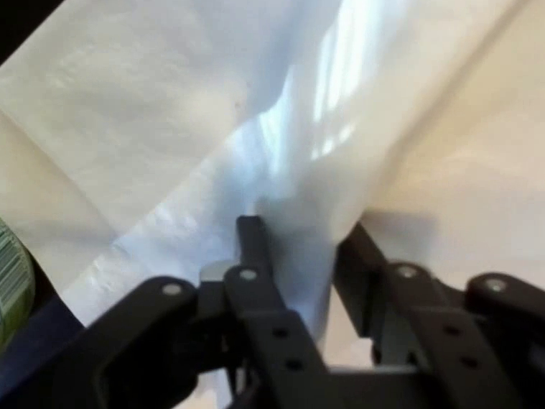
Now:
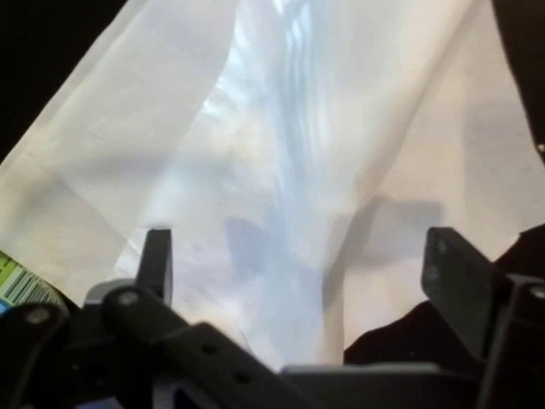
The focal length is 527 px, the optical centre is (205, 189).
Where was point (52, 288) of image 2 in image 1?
[25, 250]
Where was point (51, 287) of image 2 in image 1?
[24, 248]
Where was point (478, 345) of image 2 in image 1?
on the gripper
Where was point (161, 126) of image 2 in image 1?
[230, 88]
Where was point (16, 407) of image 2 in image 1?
on the gripper
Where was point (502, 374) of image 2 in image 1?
on the gripper
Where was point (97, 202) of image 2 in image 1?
[117, 160]
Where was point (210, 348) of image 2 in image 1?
on the gripper
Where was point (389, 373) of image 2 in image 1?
on the gripper
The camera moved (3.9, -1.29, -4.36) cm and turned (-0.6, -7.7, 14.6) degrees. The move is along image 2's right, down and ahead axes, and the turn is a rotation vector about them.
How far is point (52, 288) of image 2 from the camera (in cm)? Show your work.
In image 1: (25, 250)
Lens distortion: small
With the camera's turn undone = (25, 250) rotated by (0.6, 7.7, -14.6) degrees = (120, 276)
Shift in x = 120 - 52 = 68 px
Pixels from centre = 120 - 205 = -85 px
Depth = (focal length · move right - pixels from centre · move ahead) / shift = (527 · 3.9 - (-85) · (-4.36)) / 68 = (2055.3 - 370.6) / 68 = 1684.7 / 68 = 24.8 cm
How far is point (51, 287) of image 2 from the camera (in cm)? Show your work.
In image 1: (24, 248)
Lens distortion: small
With the camera's turn undone = (24, 248) rotated by (0.6, 7.7, -14.6) degrees = (119, 274)
Shift in x = 119 - 51 = 68 px
Pixels from centre = 119 - 205 = -86 px
Depth = (focal length · move right - pixels from centre · move ahead) / shift = (527 · 3.9 - (-86) · (-4.36)) / 68 = (2055.3 - 374.96) / 68 = 1680.34 / 68 = 24.7 cm
